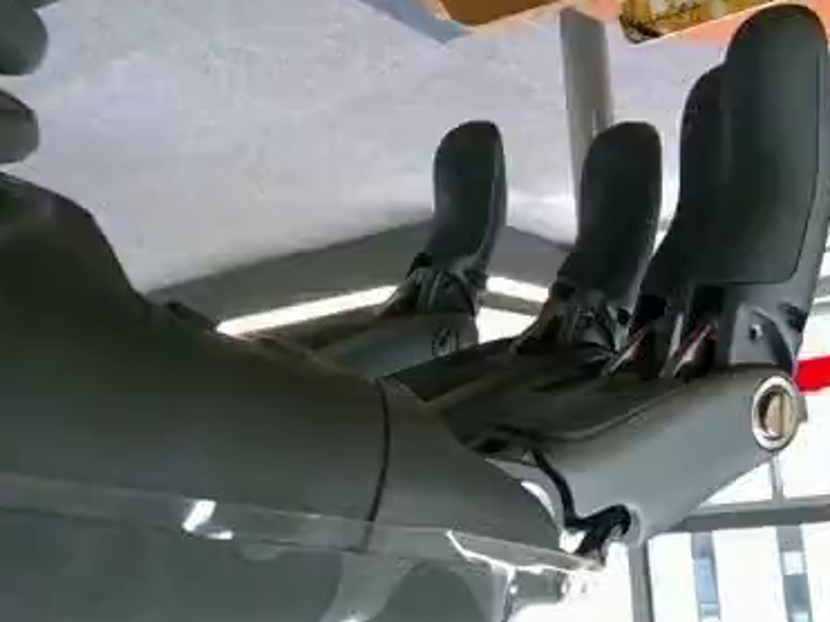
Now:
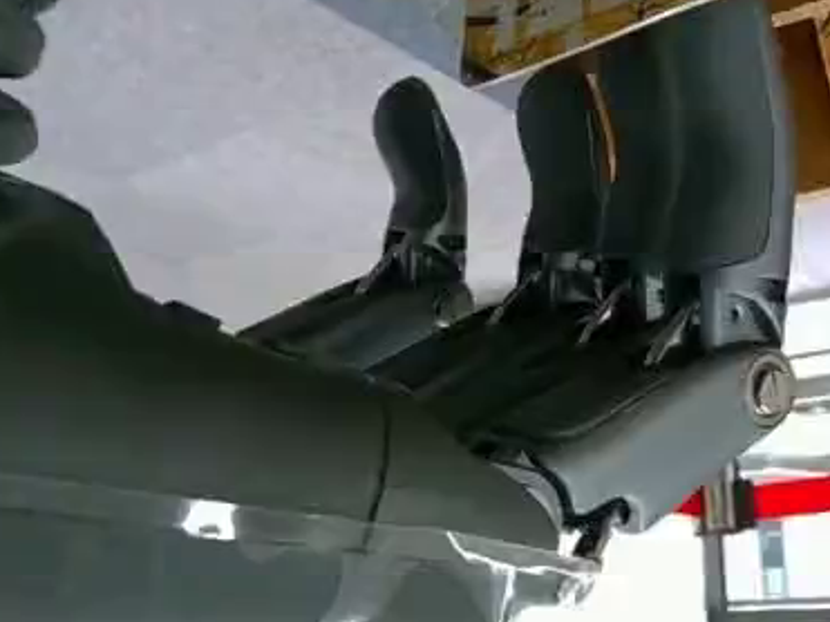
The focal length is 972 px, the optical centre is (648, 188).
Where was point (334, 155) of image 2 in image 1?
[237, 85]
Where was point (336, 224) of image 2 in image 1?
[244, 157]
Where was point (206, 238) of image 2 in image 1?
[108, 174]
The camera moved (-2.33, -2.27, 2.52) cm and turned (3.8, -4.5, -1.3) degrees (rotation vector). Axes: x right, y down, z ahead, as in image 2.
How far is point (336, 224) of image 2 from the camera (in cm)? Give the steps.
In image 1: (244, 157)
Lens distortion: small
Corrected for the turn = (244, 157) rotated by (-3.8, 4.5, 1.3) degrees = (331, 213)
Disparity in y = 213 − 224 = -11 px
Pixels from centre = 213 − 188 = 25 px
Depth = (focal length × move down − pixels from centre × move ahead) / disparity = (972 × (-2.27) − 25 × 2.52) / (-11) = (-2206.44 − 63) / (-11) = -2269.44 / (-11) = 206.3 cm
